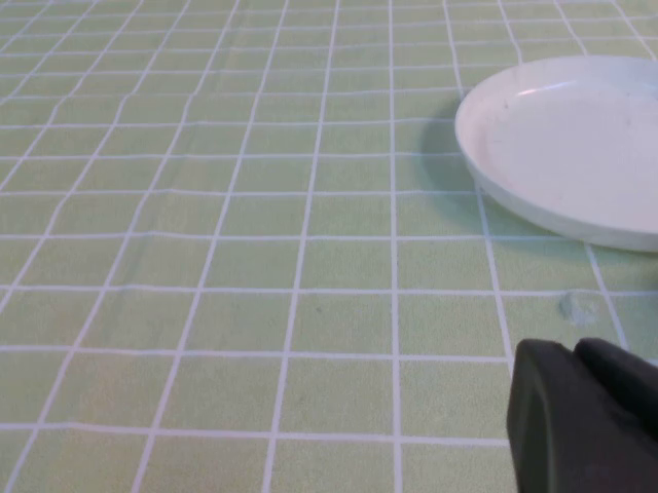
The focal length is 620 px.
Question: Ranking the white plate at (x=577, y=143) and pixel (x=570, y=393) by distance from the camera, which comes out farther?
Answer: the white plate at (x=577, y=143)

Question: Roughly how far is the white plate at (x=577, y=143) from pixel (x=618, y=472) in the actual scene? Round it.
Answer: about 35 centimeters

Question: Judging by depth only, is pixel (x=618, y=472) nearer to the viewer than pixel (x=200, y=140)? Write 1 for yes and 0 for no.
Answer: 1

